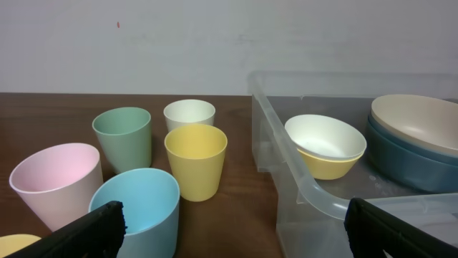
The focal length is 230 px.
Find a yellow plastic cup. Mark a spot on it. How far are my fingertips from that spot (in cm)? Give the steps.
Where the fingertips would meet: at (228, 212), depth ≈ 9.5 cm
Yellow plastic cup: at (196, 142), depth ≈ 32.9 cm
Forward = object depth - fingertip depth = 32.9 - 9.5 = 23.4 cm
Right of the fingertips ≈ -4.8 cm
Down from the fingertips ≈ -1.6 cm
Distance = sqrt(forward^2 + right^2 + down^2) = sqrt(23.4^2 + (-4.8)^2 + (-1.6)^2) = 23.9 cm
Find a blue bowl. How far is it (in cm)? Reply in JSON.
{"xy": [428, 175], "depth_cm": 29.6}
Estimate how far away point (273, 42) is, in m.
0.54
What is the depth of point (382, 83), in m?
0.38
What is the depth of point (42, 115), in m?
0.48
